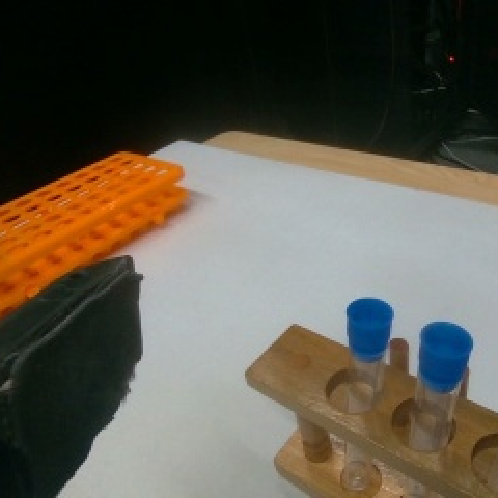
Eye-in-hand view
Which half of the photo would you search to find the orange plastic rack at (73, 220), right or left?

left

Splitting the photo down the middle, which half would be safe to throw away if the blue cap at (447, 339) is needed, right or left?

left

